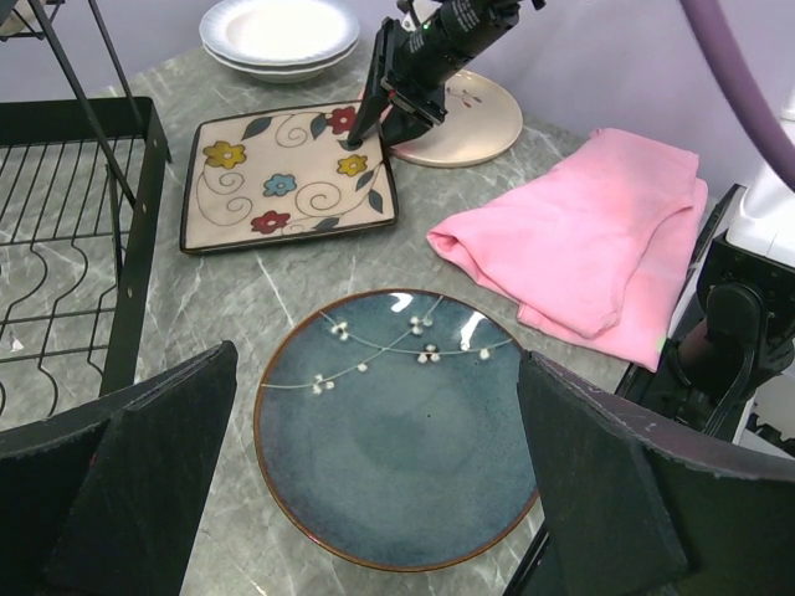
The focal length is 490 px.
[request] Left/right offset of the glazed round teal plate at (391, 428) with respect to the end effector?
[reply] 0.2 centimetres to the right
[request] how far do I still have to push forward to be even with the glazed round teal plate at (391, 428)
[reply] Approx. 7.5 centimetres
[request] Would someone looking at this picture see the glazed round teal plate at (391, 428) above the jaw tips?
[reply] No
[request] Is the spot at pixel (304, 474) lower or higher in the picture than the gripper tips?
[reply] Lower
